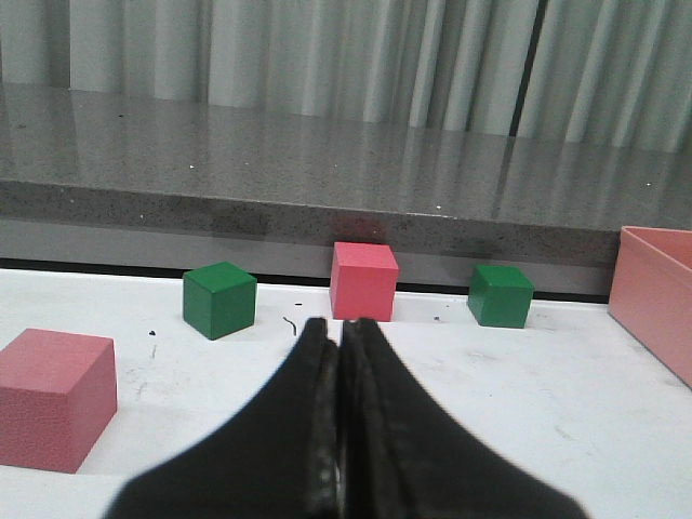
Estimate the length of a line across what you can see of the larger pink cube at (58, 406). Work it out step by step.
Actual size ≈ 8.6 cm
Edges: (58, 331), (58, 470)
Size in pixels = 470 - 331 = 139 px
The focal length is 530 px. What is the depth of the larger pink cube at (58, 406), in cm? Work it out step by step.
Depth = focal length · actual size / size in pixels = 530 · 8.6 / 139 = 32.8 cm
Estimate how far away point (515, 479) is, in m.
0.062
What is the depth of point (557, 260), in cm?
60.4
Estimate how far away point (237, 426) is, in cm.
7.4
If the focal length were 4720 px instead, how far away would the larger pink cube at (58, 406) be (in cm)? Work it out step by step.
Depth = focal length · actual size / size in pixels = 4720 · 8.6 / 139 = 292.0 cm
